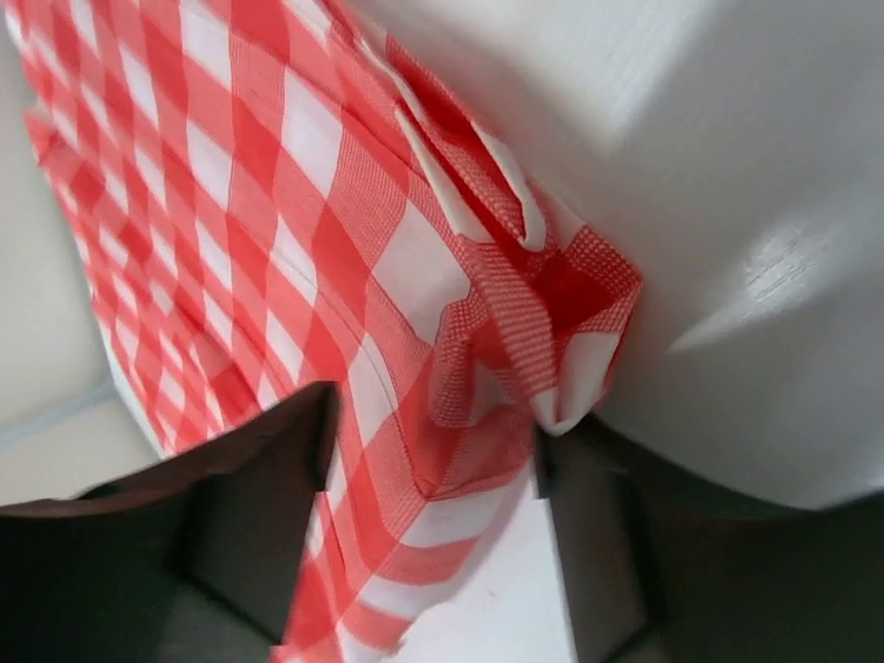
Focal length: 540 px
Query: How much does the wrist need to advance for the fingertips to be even with the fabric at (293, 213) in m? Just the number.
Result: 0.08
Query: Relative to my fingertips, how far to the side is the fabric at (293, 213) in m? Just the number. Positive means right.
Result: -0.06
